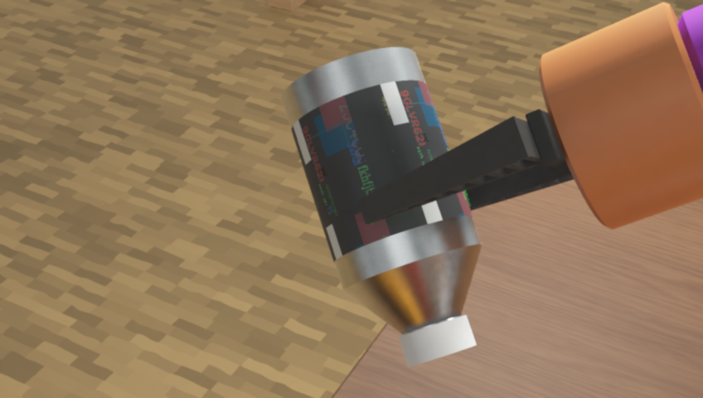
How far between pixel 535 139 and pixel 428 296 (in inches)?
3.24

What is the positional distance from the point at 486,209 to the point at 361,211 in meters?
0.27

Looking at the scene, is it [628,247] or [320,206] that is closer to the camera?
[320,206]

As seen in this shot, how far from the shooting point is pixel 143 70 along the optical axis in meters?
2.10

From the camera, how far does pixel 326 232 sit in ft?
1.34

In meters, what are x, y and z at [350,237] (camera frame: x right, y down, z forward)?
(-0.001, 0.016, 0.392)

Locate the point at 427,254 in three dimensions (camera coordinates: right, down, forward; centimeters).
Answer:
(3.0, 2.2, 38.2)

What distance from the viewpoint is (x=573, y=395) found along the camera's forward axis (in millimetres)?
508

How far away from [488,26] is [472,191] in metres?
1.90

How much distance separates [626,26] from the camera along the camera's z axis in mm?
356

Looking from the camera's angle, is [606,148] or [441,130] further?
[441,130]

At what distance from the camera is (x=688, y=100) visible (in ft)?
1.09

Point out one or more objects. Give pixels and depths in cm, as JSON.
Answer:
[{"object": "bottle", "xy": [361, 153], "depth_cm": 39.0}]

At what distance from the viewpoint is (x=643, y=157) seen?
13.48 inches

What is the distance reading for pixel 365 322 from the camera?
4.832 feet

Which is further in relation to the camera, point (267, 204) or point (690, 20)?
point (267, 204)

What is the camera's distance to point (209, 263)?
1.58 metres

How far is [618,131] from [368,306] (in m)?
0.13
